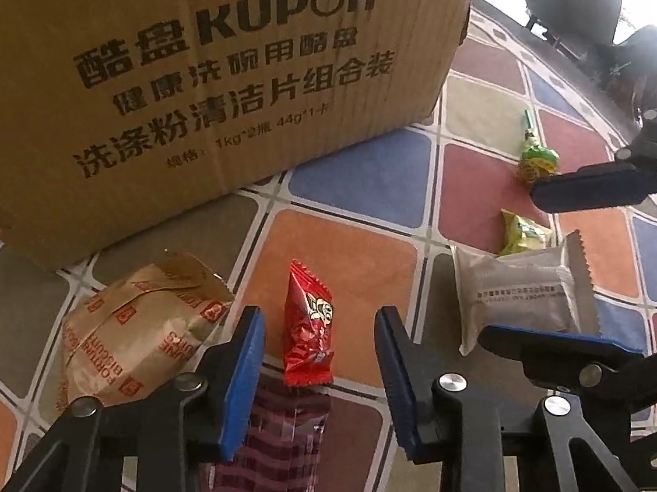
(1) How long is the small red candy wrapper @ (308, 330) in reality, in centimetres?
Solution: 4.2 centimetres
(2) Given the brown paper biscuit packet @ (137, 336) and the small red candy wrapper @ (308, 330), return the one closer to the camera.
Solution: the brown paper biscuit packet
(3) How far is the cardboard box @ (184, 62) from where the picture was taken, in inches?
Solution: 3.8 inches
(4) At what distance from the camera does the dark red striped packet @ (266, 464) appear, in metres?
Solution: 0.103 metres
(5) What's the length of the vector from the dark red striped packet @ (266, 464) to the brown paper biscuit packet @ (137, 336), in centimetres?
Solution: 6.3 centimetres
